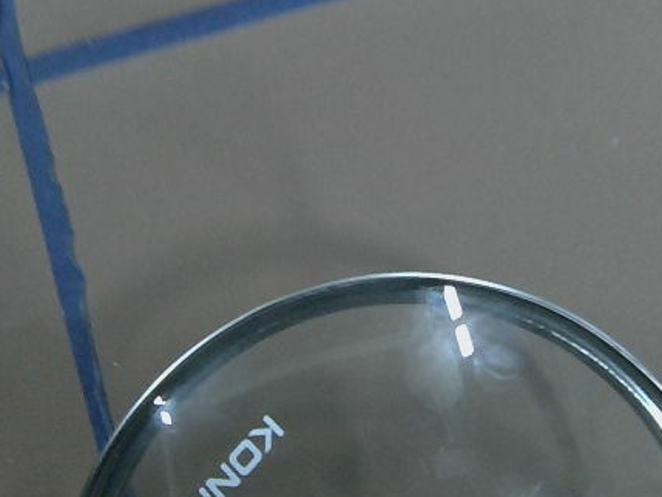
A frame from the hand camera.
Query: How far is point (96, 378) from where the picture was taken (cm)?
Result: 23.9 cm
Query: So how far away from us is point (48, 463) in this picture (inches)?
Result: 9.4 in
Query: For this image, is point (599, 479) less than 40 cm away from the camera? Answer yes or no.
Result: Yes
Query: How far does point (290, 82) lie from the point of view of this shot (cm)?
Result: 24.1 cm
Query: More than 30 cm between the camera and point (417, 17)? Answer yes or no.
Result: No
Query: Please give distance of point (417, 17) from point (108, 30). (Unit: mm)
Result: 104 mm
